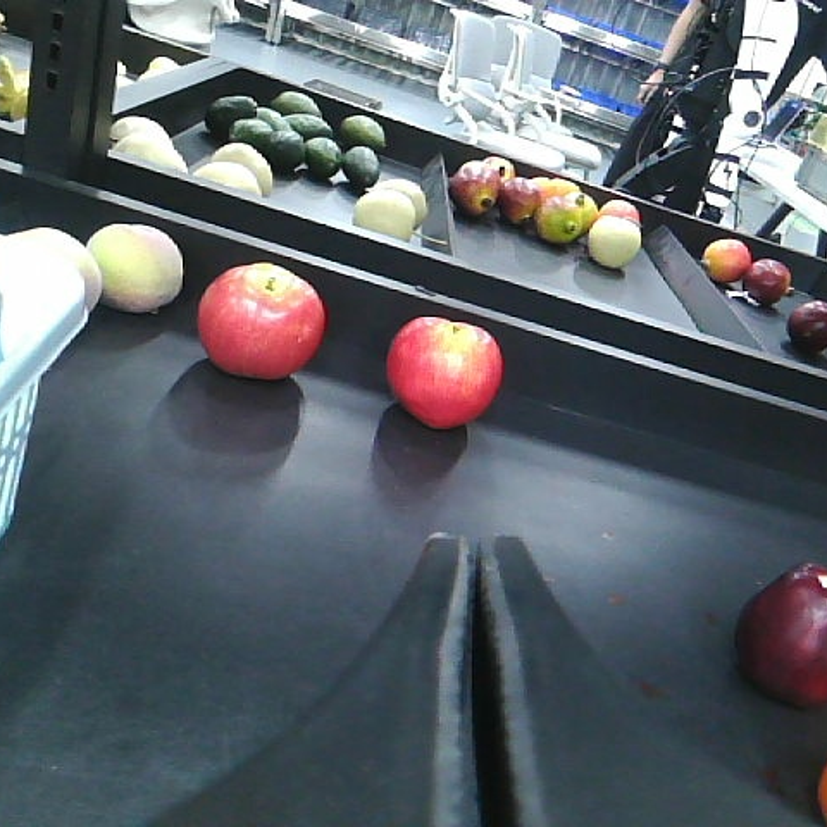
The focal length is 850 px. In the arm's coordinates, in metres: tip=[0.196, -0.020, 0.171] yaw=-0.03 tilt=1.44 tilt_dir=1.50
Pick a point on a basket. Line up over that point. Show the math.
Basket: at (38, 302)
Going straight down, the gripper lands: below the image
Offset right in the image ≈ -0.163 m
Offset up in the image ≈ 0.272 m
Image right, in the arm's axes = (cos(yaw), sin(yaw)) = (cos(-0.03), sin(-0.03)) = (1.000, -0.030)
Image up, in the arm's axes = (-sin(yaw), cos(yaw)) = (0.030, 1.000)
Move = offset right · image right + offset up · image up = -0.163 · (1.000, -0.030) + 0.272 · (0.030, 1.000) = (-0.155, 0.277) m
Target = tip + move = (0.196, -0.020) + (-0.155, 0.277) = (0.041, 0.257) m
Distance to move = √((-0.155)² + 0.277²) = 0.317 m
Lined up before the move (within 0.02 m)? 0.317 ≥ 0.02, so no
